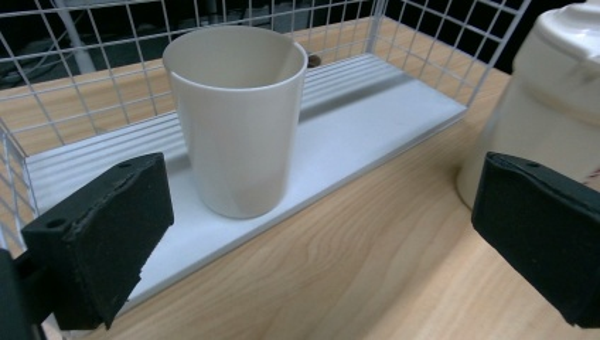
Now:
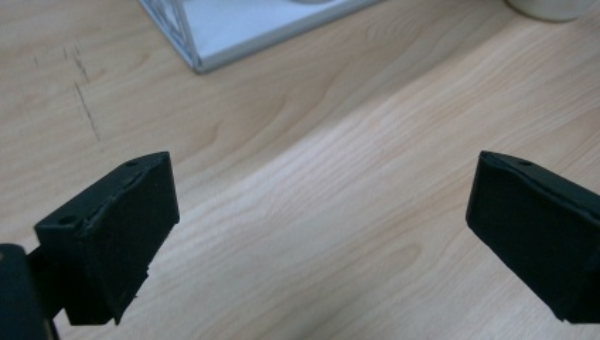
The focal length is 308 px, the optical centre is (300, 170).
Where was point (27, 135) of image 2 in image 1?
out of view
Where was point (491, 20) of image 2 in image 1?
[447, 225]
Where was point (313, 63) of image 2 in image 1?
[235, 307]
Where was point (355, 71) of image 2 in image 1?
[288, 322]
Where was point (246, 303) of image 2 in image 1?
out of view
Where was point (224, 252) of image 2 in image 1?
out of view
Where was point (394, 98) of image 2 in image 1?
out of view
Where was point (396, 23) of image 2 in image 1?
[343, 231]
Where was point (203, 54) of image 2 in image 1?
hidden
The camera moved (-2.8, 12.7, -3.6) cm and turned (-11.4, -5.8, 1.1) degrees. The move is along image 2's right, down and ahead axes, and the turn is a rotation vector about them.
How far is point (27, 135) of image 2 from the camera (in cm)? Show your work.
Match in image 1: out of view, so can't triangulate
Estimated depth ≈ 19.3 cm
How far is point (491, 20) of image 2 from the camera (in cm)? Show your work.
Match in image 1: (447, 225)
Lens distortion: small
Without the rotation = (447, 225) rotated by (11.4, 5.8, -1.1) degrees = (485, 161)
Shift in y = 161 − 20 = 141 px
Pixels from centre = 161 − 170 = -9 px
Depth = (focal length × move down − pixels from centre × move ahead) ÷ shift = (308 × 12.7 − (-9) × (-3.6)) ÷ 141 = (3911.6 − 32.4) ÷ 141 = 3879.2 ÷ 141 = 27.5 cm
